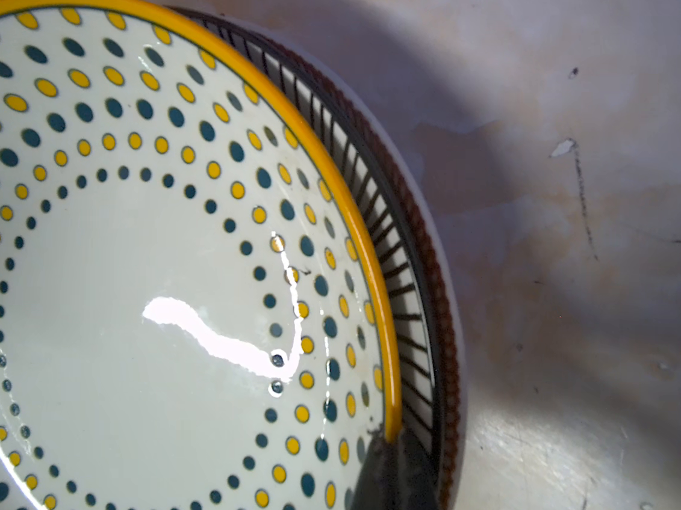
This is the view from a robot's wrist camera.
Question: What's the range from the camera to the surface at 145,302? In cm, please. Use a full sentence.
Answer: The z-distance from the camera to the surface at 145,302 is 16.4cm.

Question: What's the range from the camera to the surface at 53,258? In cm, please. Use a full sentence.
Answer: The z-distance from the camera to the surface at 53,258 is 17.5cm.

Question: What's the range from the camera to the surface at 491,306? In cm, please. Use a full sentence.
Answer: The z-distance from the camera to the surface at 491,306 is 12.7cm.

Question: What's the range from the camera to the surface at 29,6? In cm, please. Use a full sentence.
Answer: The z-distance from the camera to the surface at 29,6 is 12.7cm.

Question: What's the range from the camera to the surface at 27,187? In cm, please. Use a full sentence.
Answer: The z-distance from the camera to the surface at 27,187 is 17.0cm.

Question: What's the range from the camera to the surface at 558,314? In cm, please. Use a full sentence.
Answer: The z-distance from the camera to the surface at 558,314 is 11.8cm.

